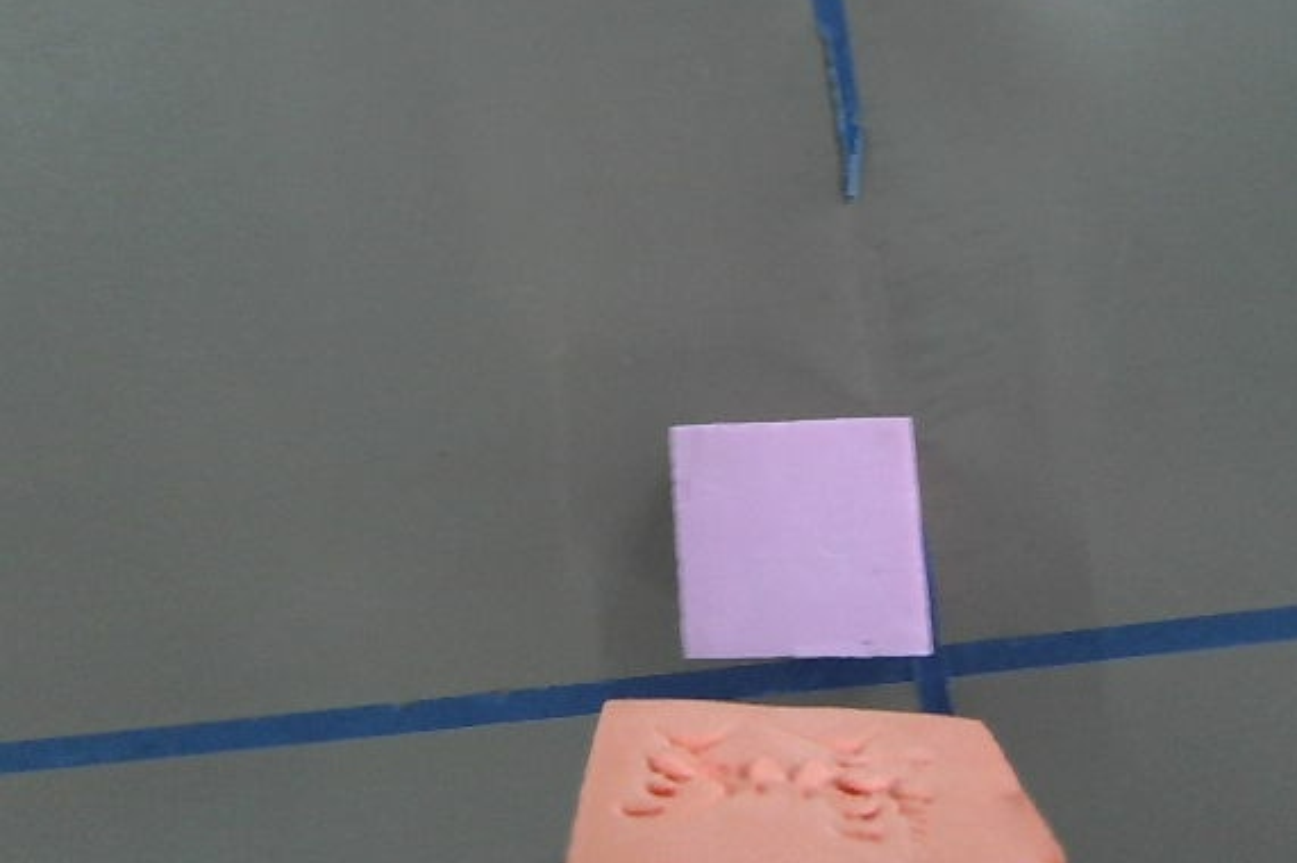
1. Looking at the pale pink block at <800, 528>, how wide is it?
6.2 cm.
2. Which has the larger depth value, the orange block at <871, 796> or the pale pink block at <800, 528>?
The pale pink block.
